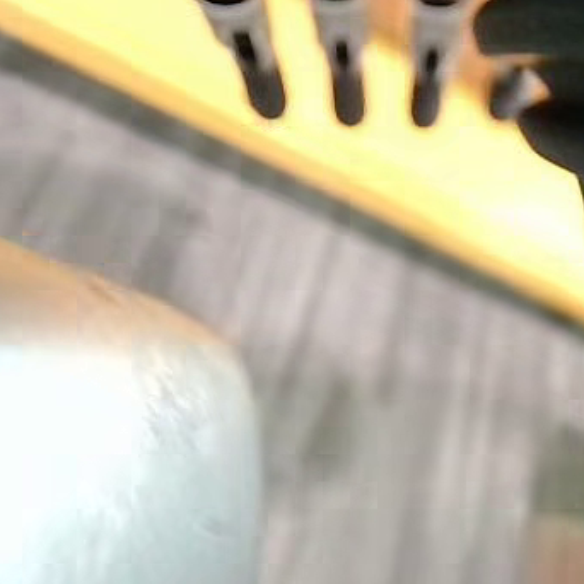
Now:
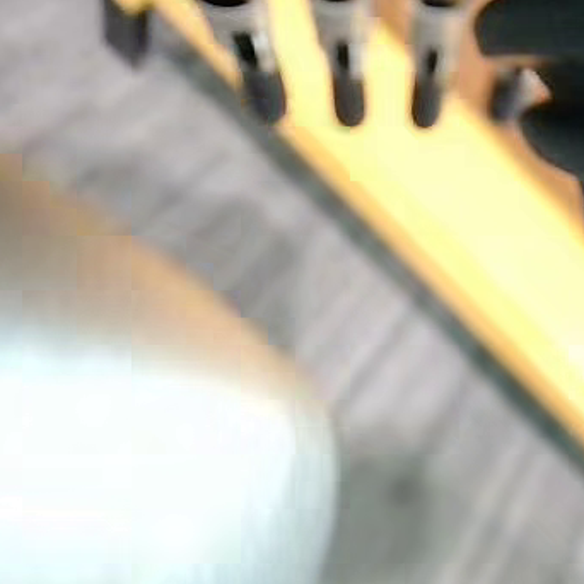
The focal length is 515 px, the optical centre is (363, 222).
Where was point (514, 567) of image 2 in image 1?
[499, 416]
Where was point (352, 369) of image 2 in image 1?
[296, 307]
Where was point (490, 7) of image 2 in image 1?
on the gripper
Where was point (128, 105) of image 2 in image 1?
out of view
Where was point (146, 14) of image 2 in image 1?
out of view
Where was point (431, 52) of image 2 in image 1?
on the gripper
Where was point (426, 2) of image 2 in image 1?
on the gripper
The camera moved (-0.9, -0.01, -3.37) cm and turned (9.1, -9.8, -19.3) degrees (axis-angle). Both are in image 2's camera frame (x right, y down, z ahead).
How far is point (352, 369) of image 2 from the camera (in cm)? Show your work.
Same point in image 1: (296, 307)
Lens distortion: small
With the camera's turn undone = (296, 307) rotated by (-9.1, 9.8, 19.3) degrees = (343, 378)
Parallax in x = 343 - 352 = -9 px, too small to triangulate
Estimated depth ≈ 63.2 cm
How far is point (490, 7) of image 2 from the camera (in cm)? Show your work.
Same point in image 1: it moves with the camera, so can't triangulate
Estimated depth ≈ 7.5 cm
